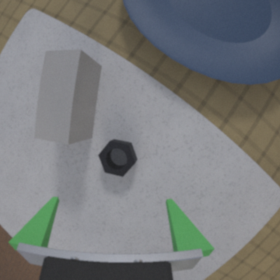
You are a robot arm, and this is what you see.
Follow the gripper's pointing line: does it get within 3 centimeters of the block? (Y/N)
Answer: N
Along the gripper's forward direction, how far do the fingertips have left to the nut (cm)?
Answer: 6 centimeters
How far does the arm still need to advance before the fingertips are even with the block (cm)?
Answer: 5 centimeters
